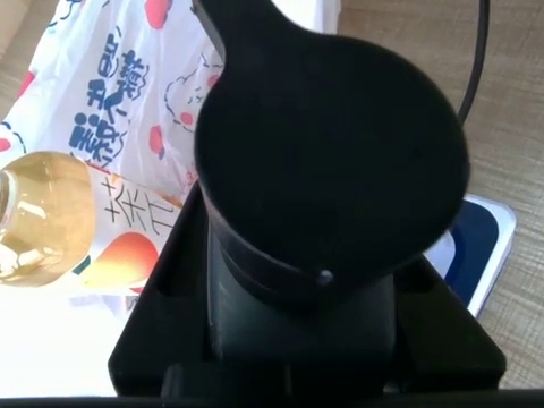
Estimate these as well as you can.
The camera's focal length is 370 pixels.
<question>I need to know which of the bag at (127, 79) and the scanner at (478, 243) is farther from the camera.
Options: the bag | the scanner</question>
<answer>the bag</answer>
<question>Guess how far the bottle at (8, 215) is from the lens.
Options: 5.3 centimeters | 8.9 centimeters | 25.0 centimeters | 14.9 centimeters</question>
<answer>14.9 centimeters</answer>
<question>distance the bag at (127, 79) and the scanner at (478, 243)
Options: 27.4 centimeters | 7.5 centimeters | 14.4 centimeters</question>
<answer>27.4 centimeters</answer>
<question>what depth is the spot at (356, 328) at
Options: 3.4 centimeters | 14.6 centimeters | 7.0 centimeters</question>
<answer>7.0 centimeters</answer>
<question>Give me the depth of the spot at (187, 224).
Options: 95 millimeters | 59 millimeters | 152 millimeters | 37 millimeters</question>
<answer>95 millimeters</answer>
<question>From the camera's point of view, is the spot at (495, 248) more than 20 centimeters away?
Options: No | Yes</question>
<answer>No</answer>
